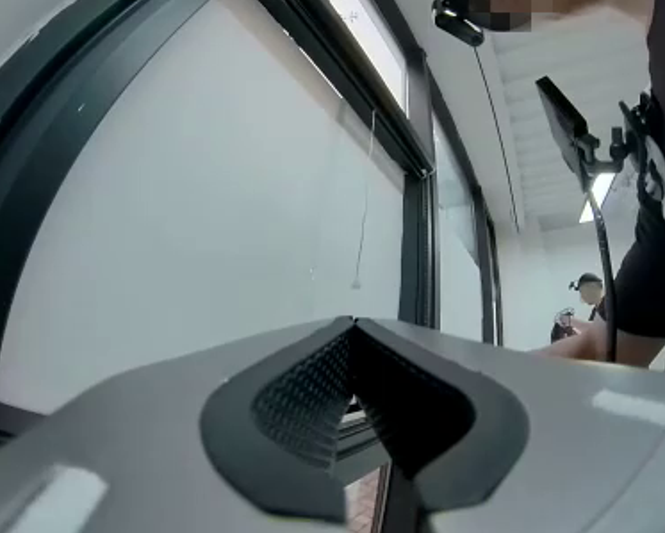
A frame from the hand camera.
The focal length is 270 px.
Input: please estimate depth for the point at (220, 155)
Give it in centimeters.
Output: 38 cm.
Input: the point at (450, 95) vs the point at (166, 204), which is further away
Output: The point at (450, 95).
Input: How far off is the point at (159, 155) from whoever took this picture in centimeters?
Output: 30 cm.
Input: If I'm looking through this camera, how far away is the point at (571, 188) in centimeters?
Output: 252 cm.
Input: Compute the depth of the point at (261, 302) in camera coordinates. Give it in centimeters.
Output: 45 cm.
